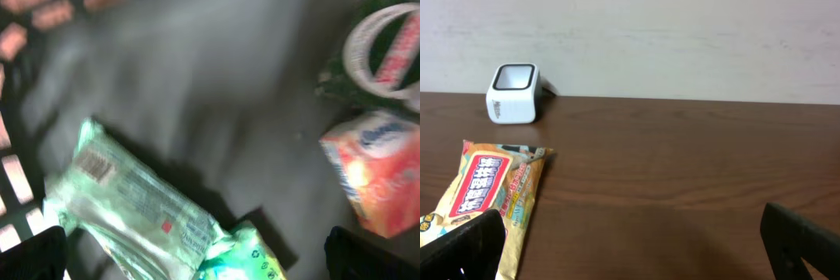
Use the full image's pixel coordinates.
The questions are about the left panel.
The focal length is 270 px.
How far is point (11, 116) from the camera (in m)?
0.169
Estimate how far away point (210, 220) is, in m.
0.170
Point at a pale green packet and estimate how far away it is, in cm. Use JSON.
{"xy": [135, 206], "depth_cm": 15.8}
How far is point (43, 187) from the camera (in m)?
0.181
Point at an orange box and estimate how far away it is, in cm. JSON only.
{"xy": [387, 177], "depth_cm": 16.2}
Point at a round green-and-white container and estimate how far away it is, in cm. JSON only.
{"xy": [400, 52], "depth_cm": 15.0}
